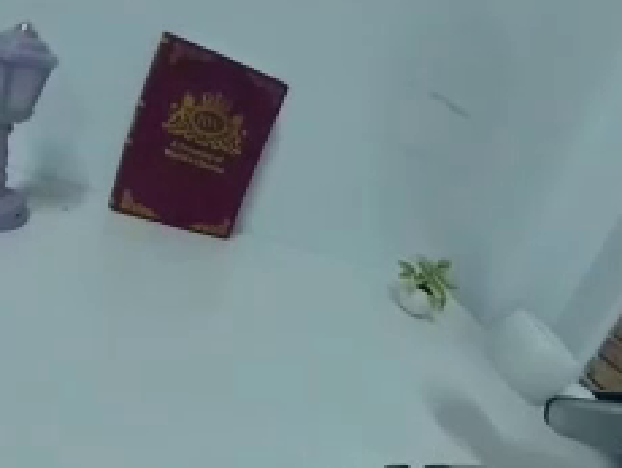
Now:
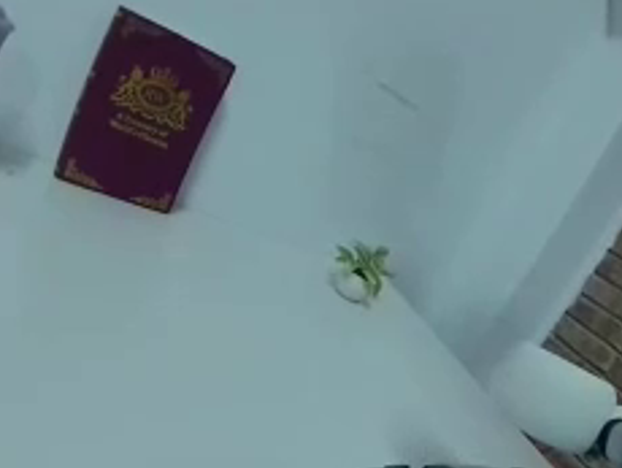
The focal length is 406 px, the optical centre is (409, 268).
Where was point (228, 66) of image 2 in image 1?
[280, 86]
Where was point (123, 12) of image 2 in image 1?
[168, 38]
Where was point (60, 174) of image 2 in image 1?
[116, 206]
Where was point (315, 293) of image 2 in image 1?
[376, 311]
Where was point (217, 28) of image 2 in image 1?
[266, 48]
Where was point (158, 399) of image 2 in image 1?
[248, 440]
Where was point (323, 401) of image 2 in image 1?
[407, 427]
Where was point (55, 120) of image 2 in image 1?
[107, 152]
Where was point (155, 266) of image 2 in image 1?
[223, 296]
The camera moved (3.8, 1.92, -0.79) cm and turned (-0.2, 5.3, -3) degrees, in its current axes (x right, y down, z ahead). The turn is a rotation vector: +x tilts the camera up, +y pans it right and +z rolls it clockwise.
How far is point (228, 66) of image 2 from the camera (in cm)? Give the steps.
In image 1: (280, 86)
Lens distortion: too large to triangulate
Depth by eye ≈ 46.1 cm
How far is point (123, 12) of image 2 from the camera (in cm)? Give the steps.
In image 1: (168, 38)
Lens distortion: too large to triangulate
Depth by eye ≈ 36.5 cm
